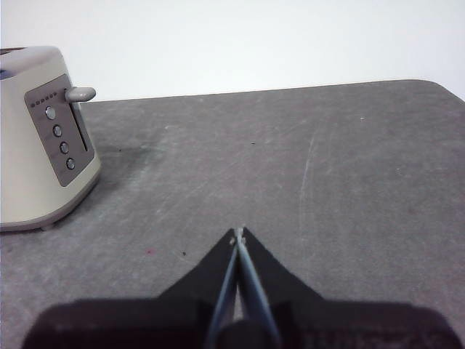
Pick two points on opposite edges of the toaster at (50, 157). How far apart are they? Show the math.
Physical span ~ 20.1 cm
Endpoints: (50, 46), (50, 226)
Span in pixels = 226 - 46 = 180 px
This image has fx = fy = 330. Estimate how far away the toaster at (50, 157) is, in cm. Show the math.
Distance = focal length * physical span / span in pixels = 330 * 20.1 / 180 = 36.9 cm
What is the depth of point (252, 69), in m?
0.734
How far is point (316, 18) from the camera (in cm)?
67.2
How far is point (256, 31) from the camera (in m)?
0.693
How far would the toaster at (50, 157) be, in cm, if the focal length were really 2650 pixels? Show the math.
Distance = focal length * physical span / span in pixels = 2650 * 20.1 / 180 = 295.9 cm
